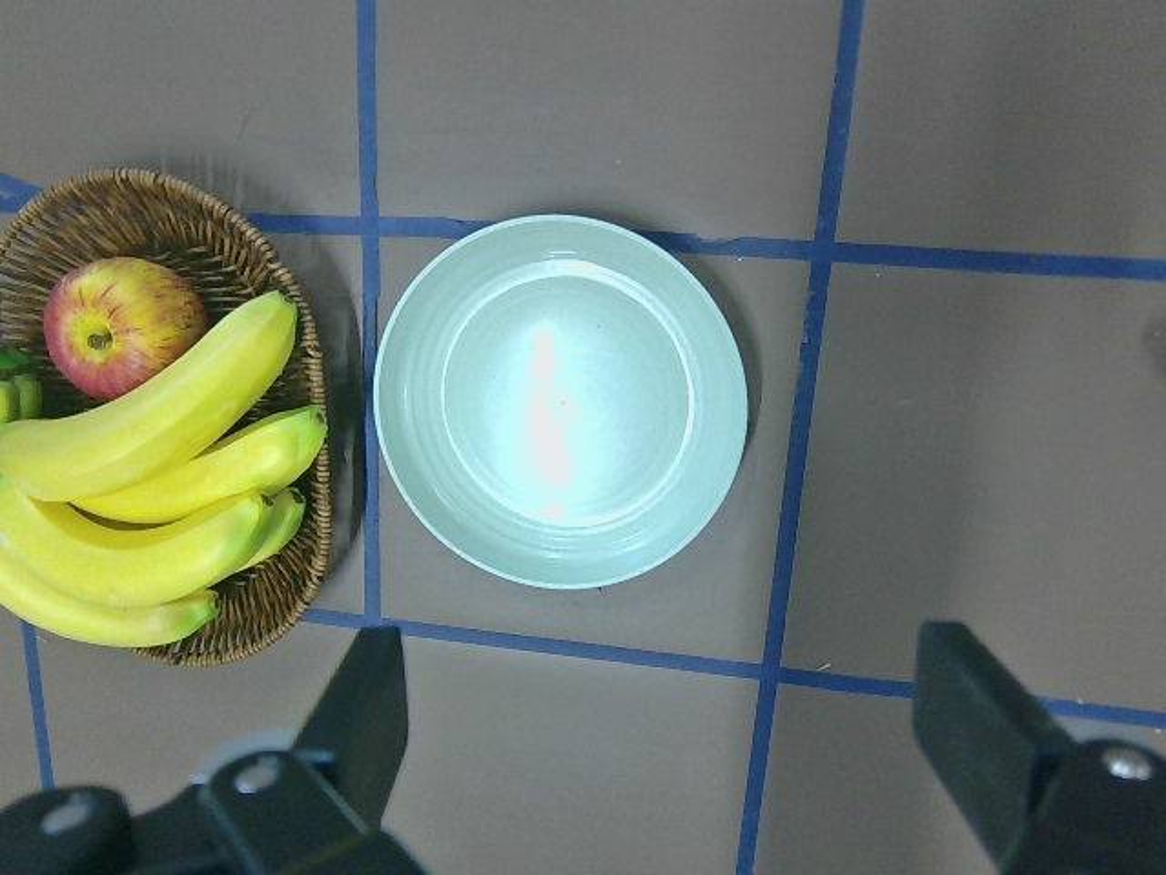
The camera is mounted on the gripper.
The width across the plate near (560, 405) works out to 0.194m.
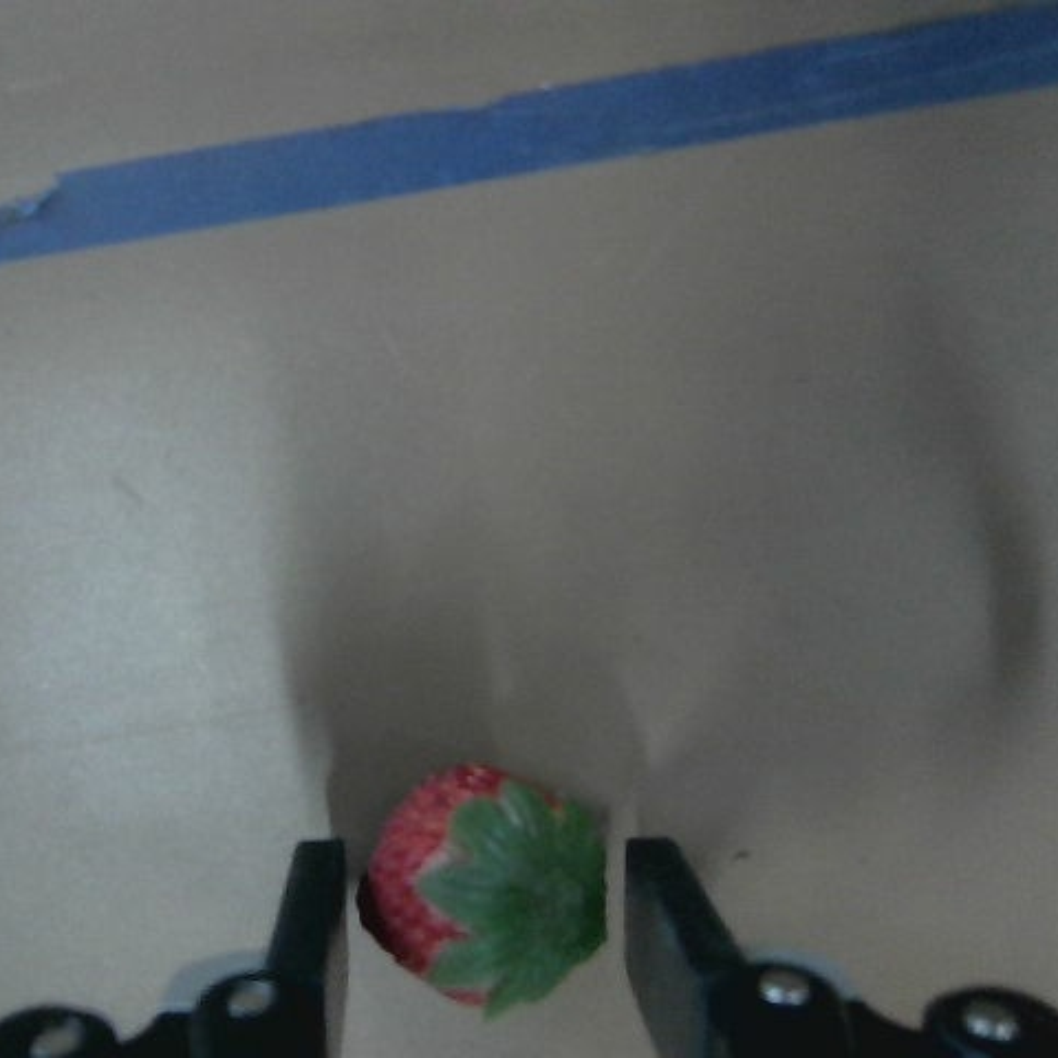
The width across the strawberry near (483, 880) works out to 0.032m.
